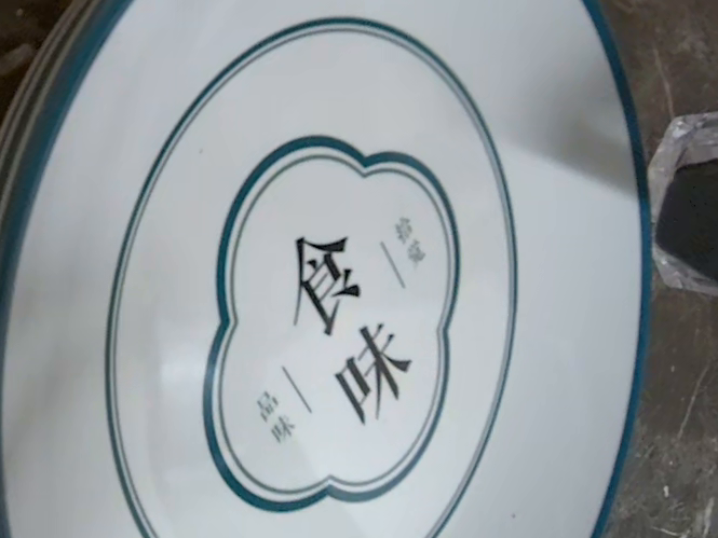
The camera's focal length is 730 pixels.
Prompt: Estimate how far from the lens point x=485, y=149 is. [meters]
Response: 0.212 meters

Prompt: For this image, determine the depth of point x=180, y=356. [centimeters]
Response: 14.6 centimeters

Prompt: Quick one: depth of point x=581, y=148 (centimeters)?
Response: 22.6 centimeters

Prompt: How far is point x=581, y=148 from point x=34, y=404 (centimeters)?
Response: 16.7 centimeters

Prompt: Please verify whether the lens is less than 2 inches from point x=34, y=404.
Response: no

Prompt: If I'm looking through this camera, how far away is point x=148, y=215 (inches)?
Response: 5.3 inches

